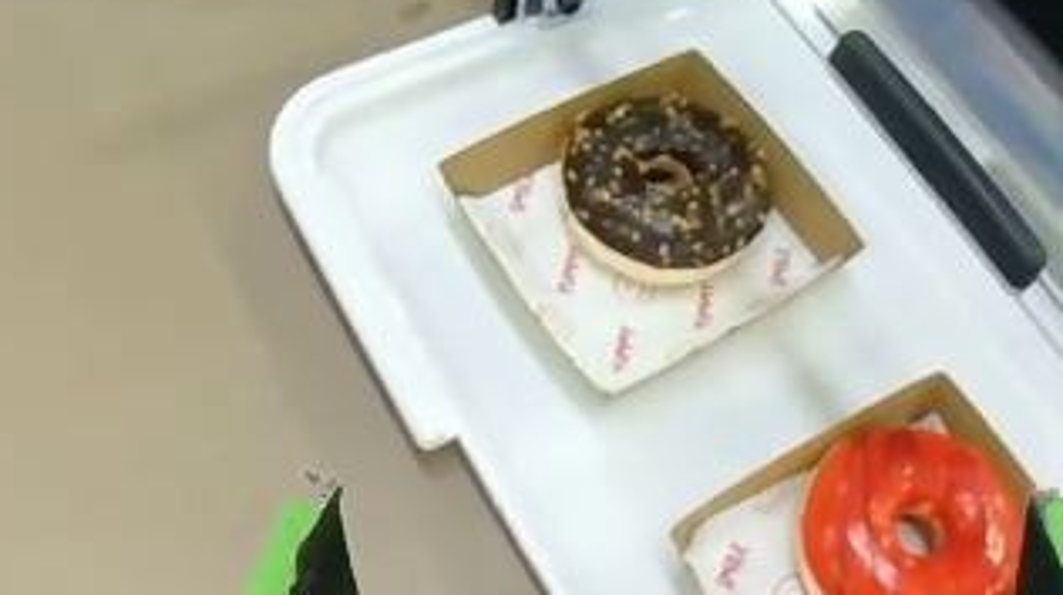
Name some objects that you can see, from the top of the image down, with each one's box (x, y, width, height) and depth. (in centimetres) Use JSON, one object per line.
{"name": "cardboard box", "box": [441, 50, 420, 343], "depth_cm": 51.6}
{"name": "chocolate frosted donut", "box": [562, 97, 212, 189], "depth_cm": 52.6}

